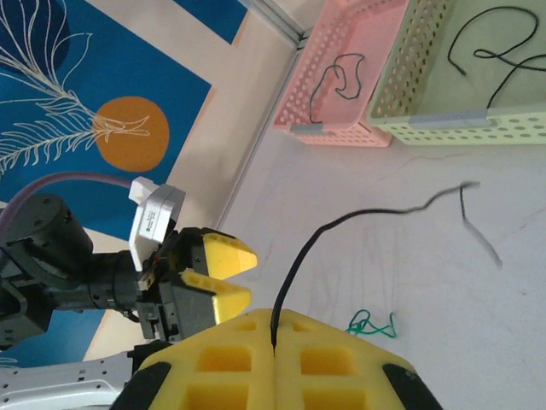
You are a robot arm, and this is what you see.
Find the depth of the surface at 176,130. 77.2 centimetres
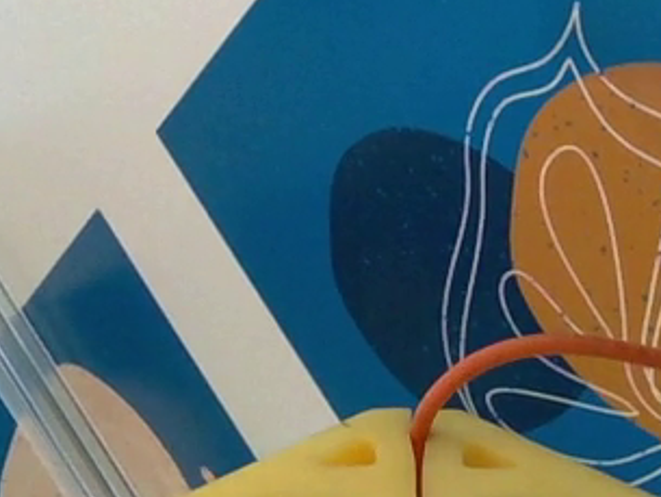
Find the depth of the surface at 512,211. 35.6 centimetres
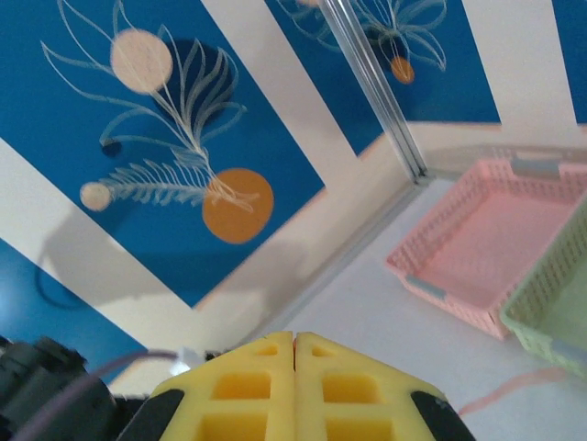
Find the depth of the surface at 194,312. 79.5 centimetres
